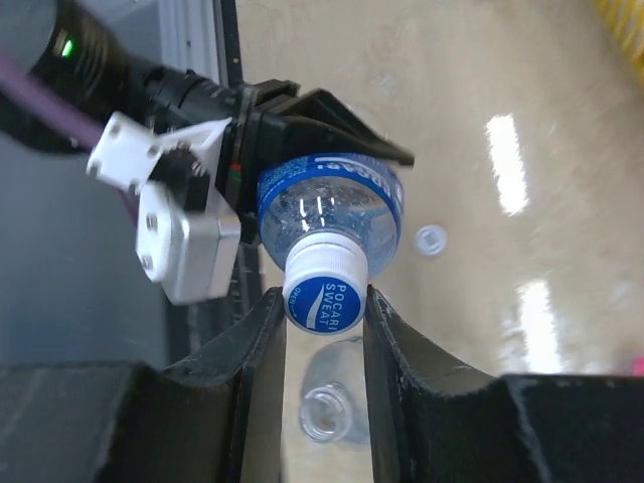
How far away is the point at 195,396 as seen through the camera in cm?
3.2

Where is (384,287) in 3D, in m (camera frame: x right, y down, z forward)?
(0.057, 0.041, 0.413)

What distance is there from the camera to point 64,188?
23.31 inches

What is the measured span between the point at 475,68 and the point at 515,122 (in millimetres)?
71

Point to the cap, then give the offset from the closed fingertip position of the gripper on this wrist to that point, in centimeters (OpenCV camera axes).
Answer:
[324,292], offset (0.0, -0.3, -1.9)

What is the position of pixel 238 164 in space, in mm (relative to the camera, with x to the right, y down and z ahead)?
(-44, -40, 190)

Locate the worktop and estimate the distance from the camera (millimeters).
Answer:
(564, 91), 368 millimeters

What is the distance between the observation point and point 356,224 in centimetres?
16.4

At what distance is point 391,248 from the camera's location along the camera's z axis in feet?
0.611

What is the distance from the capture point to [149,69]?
0.208 m

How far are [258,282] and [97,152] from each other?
0.349 meters

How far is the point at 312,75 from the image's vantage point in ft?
1.529

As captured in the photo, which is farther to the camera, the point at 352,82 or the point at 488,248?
the point at 352,82

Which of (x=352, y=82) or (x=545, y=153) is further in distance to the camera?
(x=352, y=82)

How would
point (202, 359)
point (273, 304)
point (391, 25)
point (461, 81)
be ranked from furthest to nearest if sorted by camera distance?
point (391, 25) > point (461, 81) > point (273, 304) > point (202, 359)

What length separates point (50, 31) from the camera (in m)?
0.174

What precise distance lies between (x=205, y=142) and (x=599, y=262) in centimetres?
34.6

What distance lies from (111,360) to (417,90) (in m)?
0.516

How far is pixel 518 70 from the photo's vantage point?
38.5cm
